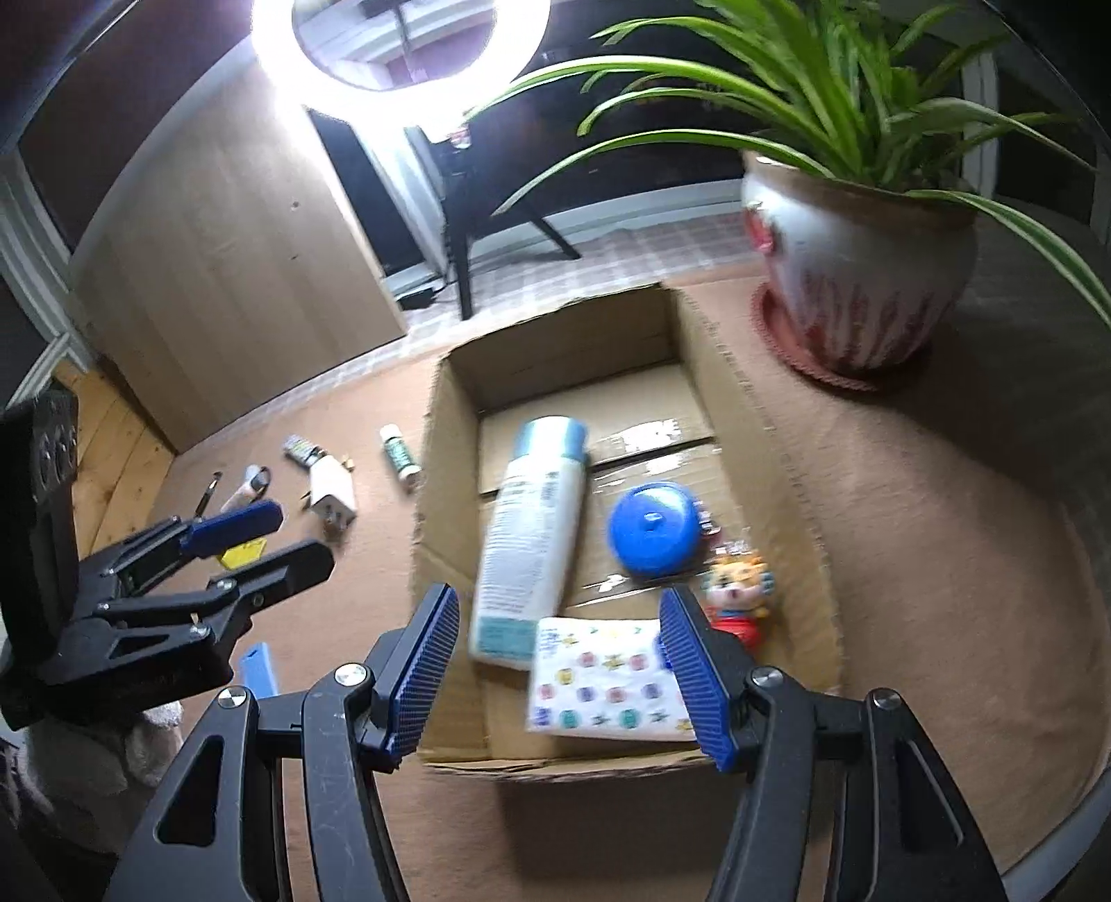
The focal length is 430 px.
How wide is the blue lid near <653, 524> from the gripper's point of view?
0.047 m.
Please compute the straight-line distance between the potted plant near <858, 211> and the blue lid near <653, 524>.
0.194 m.
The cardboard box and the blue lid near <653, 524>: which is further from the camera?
The cardboard box.
